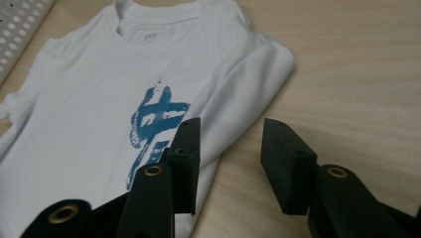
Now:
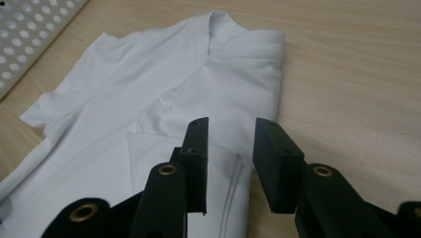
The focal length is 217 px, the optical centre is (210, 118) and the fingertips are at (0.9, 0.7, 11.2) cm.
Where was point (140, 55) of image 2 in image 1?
[74, 46]
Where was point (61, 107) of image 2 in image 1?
[21, 99]
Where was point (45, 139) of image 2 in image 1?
[12, 126]
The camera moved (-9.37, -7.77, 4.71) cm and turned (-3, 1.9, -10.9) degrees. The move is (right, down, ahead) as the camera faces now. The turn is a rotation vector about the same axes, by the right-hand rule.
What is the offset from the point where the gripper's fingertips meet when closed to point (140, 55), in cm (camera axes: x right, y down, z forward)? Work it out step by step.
Same point in image 1: (74, 46)
Lens distortion: small
Without the rotation = (74, 46) rotated by (3, -1.9, 10.9) degrees = (79, 5)
Parallax in x = 79 - 140 = -61 px
Pixels from centre = 79 - 210 = -131 px
Depth = (focal length × move right - pixels from centre × move ahead) / parallax = (217 × (-9.37) - (-131) × 4.71) / (-61) = (-2033.29 - (-617.01)) / (-61) = -1416.28 / (-61) = 23.2 cm
Right of the camera ≈ -7.5 cm
Down from the camera ≈ -6.9 cm
Offset = (right, down, depth) - fingertips = (-7.5, -6.9, 23.2) - (0.9, 0.7, 11.2) = (-8.4, -7.6, 12.0) cm
If I closed now, would that point be between the fingertips? no
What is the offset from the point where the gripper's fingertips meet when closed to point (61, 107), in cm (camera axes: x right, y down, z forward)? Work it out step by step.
Same point in image 1: (21, 99)
Lens distortion: small
Without the rotation = (21, 99) rotated by (3, -1.9, 10.9) degrees = (14, 49)
Parallax in y = 49 - 107 = -58 px
Pixels from centre = 49 - 118 = -69 px
Depth = (focal length × move down - pixels from centre × move ahead) / parallax = (217 × (-7.77) - (-69) × 4.71) / (-58) = (-1686.09 - (-324.99)) / (-58) = -1361.1 / (-58) = 23.5 cm
Right of the camera ≈ -16.4 cm
Down from the camera ≈ -1.2 cm
Offset = (right, down, depth) - fingertips = (-16.4, -1.2, 23.5) - (0.9, 0.7, 11.2) = (-17.3, -1.9, 12.3) cm
If I closed now, would that point be between the fingertips? no
